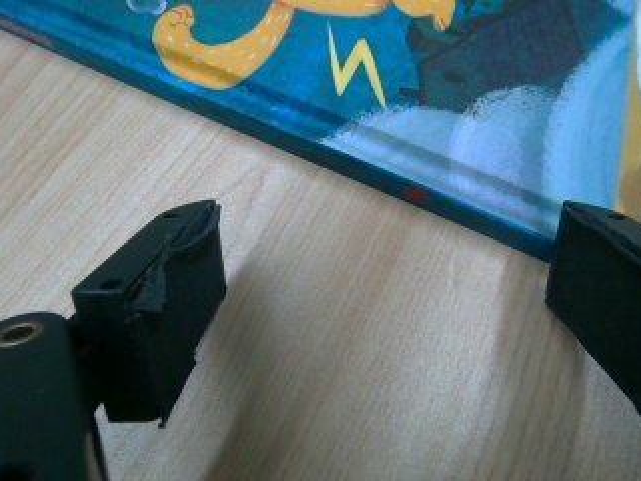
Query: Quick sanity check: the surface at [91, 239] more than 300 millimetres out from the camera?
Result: no
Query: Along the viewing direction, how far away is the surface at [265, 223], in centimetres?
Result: 11.2
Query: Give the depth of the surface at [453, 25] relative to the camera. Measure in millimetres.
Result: 116
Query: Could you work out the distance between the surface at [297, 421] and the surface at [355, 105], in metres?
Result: 0.074
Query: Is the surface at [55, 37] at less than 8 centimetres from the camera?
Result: no
